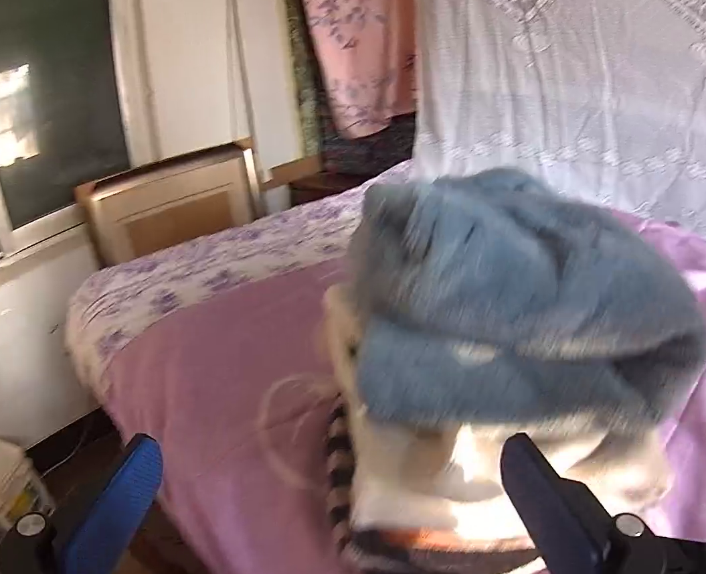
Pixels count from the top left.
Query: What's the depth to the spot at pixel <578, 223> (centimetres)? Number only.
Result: 17.5
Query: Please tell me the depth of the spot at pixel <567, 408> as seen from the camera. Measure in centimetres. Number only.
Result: 14.9
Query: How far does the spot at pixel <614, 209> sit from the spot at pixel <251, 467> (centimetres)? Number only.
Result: 87.4
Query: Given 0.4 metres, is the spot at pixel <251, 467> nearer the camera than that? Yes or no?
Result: yes
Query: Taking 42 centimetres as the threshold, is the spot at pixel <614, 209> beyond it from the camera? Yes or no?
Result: yes
